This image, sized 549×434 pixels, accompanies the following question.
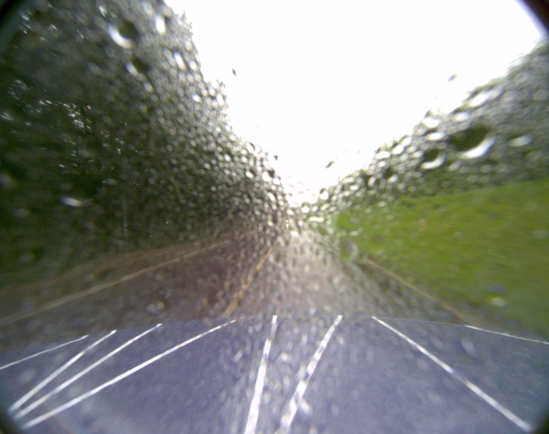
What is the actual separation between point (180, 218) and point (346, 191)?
1728 cm

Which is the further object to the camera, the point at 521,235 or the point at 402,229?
the point at 402,229

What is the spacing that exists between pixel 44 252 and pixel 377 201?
17462 mm

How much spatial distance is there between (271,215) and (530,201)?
4278cm

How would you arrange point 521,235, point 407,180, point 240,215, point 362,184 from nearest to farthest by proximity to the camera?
point 521,235 < point 407,180 < point 362,184 < point 240,215

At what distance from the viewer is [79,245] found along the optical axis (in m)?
8.14

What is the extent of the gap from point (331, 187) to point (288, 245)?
67.4 ft

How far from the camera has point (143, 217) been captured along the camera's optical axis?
31.9ft

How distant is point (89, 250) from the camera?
307 inches

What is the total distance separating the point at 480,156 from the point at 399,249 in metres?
4.70

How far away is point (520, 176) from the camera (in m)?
5.70

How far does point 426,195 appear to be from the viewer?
31.1ft

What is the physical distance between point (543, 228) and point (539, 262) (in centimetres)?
76

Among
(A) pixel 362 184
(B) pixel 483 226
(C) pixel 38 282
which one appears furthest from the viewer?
(A) pixel 362 184

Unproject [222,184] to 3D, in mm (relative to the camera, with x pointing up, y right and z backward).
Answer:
(2065, -3148, -11429)

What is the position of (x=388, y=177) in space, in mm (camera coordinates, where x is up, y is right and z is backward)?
(2696, 7282, -12450)

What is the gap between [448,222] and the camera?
17.2 ft

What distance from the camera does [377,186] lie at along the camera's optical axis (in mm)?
14752

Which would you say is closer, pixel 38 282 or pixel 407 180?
pixel 38 282

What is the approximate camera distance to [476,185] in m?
6.93

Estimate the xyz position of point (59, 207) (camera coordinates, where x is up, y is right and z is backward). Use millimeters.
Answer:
(332, -6393, -5694)

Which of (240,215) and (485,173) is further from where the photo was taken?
(240,215)

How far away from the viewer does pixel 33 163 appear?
183 inches
